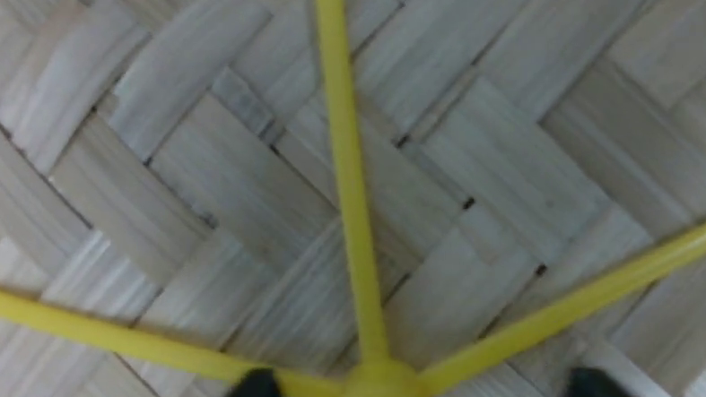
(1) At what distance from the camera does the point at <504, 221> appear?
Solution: ~12.1cm.
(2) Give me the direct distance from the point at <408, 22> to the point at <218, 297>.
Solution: ~5.1cm.
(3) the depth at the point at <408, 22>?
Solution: ~12.2cm.
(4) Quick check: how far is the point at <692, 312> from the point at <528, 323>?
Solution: ~2.4cm.
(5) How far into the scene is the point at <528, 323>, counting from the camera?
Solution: ~12.0cm.
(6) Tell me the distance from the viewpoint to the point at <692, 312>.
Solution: ~11.7cm.
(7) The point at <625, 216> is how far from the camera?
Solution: ~11.8cm.
